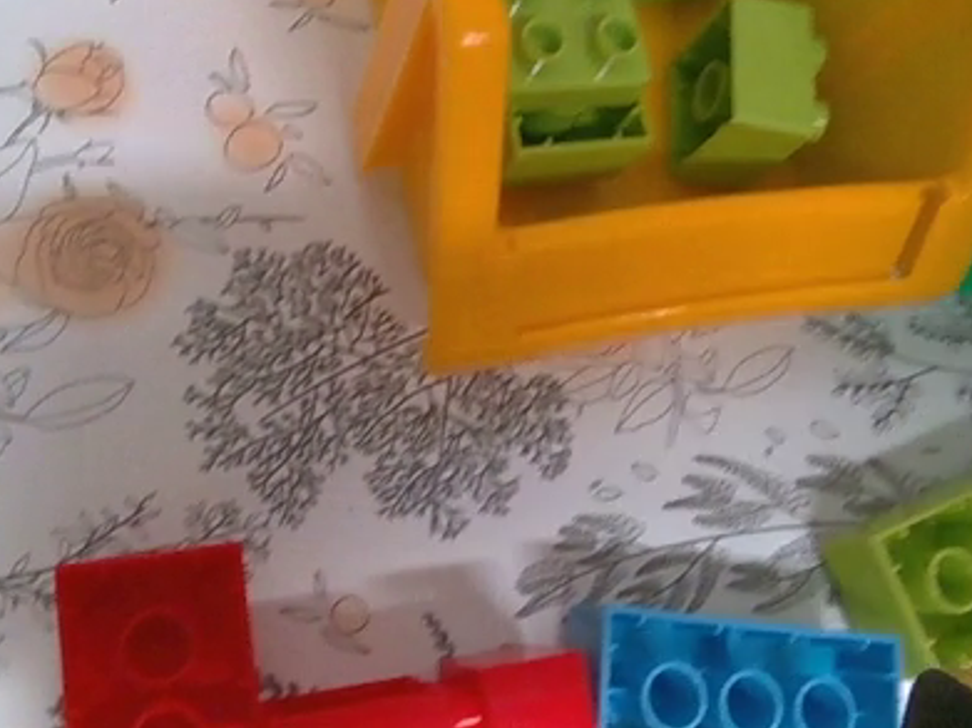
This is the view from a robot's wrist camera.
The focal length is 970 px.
If you counted objects on each side of the photo's vertical midline, which side's count, left or right, would leave out the light green lego at (747, 110)?
a. left
b. right
a.
Looking from the bottom of the picture upward, is the light green lego at (747, 110) seen earlier than the blue brick at (754, 706)?
a. yes
b. no
b.
Cropping away the lower part of the picture bit by bit, which of the light green lego at (747, 110) or the blue brick at (754, 706) is the last to remain?
a. the blue brick
b. the light green lego
b.
